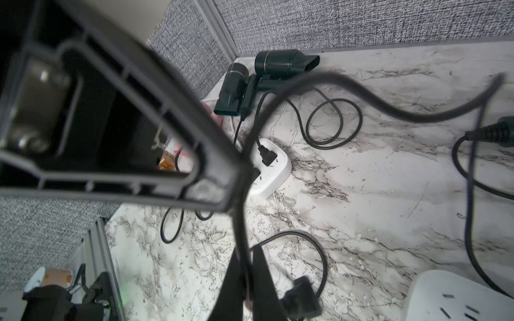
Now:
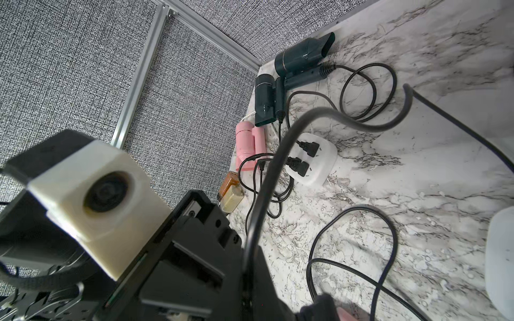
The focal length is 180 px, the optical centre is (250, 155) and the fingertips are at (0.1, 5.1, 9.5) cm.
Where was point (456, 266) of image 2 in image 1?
[373, 315]
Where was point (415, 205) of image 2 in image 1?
[350, 244]
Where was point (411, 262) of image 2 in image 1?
[334, 303]
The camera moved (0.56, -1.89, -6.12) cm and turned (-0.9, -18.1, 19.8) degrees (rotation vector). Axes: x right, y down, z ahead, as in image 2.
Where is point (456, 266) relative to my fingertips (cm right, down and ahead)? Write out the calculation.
In image 1: (373, 315)
Lens distortion: small
Without the rotation = (373, 315) rotated by (0.9, 18.1, -19.8) degrees = (558, 293)
Shift in x = 558 - 456 = 102 px
Pixels from centre = 558 - 250 = 308 px
Depth = (focal length * move right - pixels from centre * move ahead) / shift = (180 * 0.56 - 308 * (-6.12)) / 102 = (100.8 - (-1884.96)) / 102 = 1985.76 / 102 = 19.5 cm
Right of the camera ~ 22.4 cm
Down from the camera ~ 11.2 cm
From the fingertips = (right, down, depth) - fingertips = (22.4, 11.2, 19.5) - (0.1, 5.1, 9.5) = (22.3, 6.1, 10.0) cm
Would the fingertips close on that exact spot? no
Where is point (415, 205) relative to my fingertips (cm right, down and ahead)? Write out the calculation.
In image 1: (350, 244)
Lens distortion: small
Without the rotation = (350, 244) rotated by (0.9, 18.1, -19.8) degrees = (478, 205)
Shift in x = 478 - 415 = 63 px
Pixels from centre = 478 - 250 = 228 px
Depth = (focal length * move right - pixels from centre * move ahead) / shift = (180 * 0.56 - 228 * (-6.12)) / 63 = (100.8 - (-1395.36)) / 63 = 1496.16 / 63 = 23.7 cm
Right of the camera ~ 21.8 cm
Down from the camera ~ 6.1 cm
From the fingertips = (right, down, depth) - fingertips = (21.8, 6.1, 23.7) - (0.1, 5.1, 9.5) = (21.7, 1.0, 14.2) cm
Would the fingertips close on that exact spot? no
